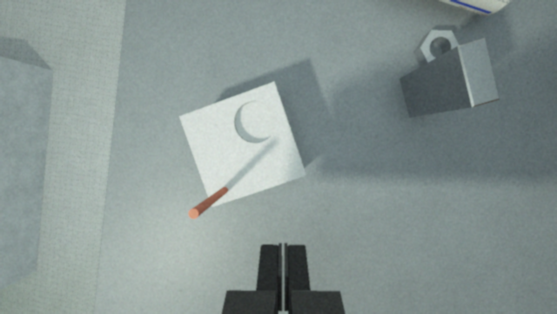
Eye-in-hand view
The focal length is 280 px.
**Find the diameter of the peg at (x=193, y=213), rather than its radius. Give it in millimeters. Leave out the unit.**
5

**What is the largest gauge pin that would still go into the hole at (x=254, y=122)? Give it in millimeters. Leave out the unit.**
30

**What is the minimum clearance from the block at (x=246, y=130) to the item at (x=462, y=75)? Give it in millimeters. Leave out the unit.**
95

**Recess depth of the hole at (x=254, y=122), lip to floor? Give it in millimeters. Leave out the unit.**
7

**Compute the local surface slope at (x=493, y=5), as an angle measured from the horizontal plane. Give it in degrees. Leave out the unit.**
84

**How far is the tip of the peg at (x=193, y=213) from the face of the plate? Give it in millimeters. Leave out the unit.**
61

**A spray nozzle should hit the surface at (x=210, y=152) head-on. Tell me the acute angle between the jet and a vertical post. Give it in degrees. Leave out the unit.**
0

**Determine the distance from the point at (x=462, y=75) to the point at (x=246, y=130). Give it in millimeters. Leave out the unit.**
134

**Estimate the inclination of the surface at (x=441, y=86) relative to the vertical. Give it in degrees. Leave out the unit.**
0

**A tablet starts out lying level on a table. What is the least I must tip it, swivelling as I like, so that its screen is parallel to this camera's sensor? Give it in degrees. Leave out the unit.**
5

